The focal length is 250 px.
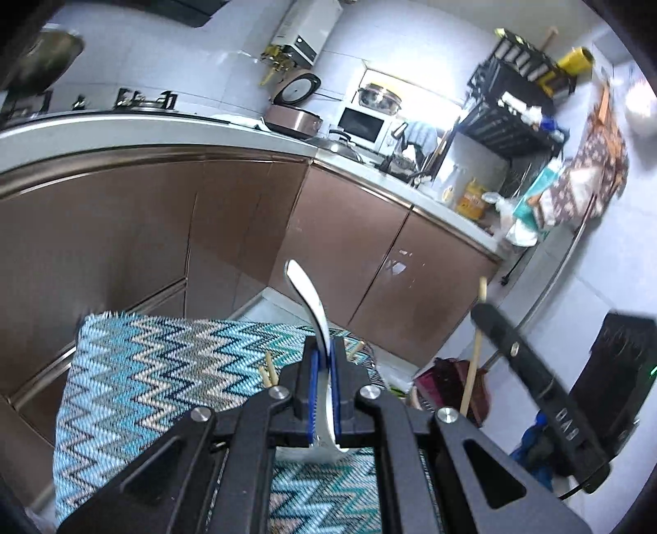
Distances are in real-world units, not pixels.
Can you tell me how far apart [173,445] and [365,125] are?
156.6 centimetres

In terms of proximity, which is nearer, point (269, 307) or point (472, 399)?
point (472, 399)

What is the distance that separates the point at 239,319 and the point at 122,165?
924mm

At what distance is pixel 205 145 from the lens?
416mm

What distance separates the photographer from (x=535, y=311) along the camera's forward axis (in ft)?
1.89

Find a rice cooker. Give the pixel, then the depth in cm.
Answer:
(294, 117), 115.2 cm

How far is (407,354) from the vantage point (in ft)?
3.80

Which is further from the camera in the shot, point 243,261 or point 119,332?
point 243,261

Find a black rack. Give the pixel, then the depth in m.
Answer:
[508,129], 0.726 m

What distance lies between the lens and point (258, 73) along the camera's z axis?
99.5 centimetres

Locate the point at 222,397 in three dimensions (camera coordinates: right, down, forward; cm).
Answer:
(-15.8, 18.6, 33.1)

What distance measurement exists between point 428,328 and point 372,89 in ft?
4.46

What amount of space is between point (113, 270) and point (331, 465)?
495mm

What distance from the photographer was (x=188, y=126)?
34.2cm

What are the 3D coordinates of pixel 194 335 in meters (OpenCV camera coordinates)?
(-0.234, 0.106, 0.399)

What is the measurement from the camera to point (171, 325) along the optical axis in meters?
0.39

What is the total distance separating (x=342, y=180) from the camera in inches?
37.47

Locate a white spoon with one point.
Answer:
(305, 296)

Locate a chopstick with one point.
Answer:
[472,362]

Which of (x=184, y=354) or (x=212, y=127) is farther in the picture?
(x=212, y=127)

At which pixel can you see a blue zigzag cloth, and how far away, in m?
(164,369), 0.320 m

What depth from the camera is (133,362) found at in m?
0.30
